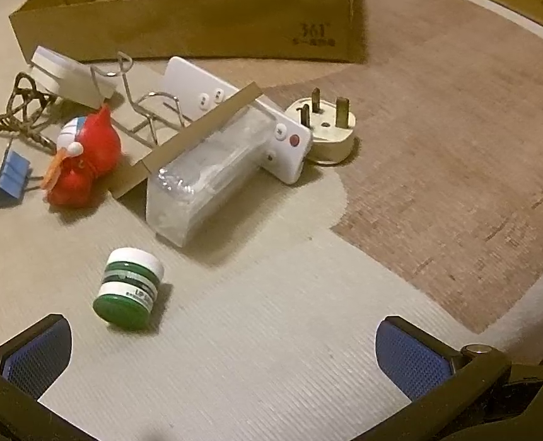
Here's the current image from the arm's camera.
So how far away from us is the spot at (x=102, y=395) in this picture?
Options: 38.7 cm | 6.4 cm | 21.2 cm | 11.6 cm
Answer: 21.2 cm
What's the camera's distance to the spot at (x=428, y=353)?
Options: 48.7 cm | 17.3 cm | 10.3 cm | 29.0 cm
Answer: 10.3 cm
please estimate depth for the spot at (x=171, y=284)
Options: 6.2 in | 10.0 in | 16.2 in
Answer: 10.0 in
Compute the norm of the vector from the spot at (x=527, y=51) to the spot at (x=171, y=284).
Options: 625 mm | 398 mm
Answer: 398 mm
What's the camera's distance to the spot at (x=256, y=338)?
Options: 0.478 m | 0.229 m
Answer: 0.229 m
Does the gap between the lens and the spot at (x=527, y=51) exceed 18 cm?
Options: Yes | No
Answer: Yes
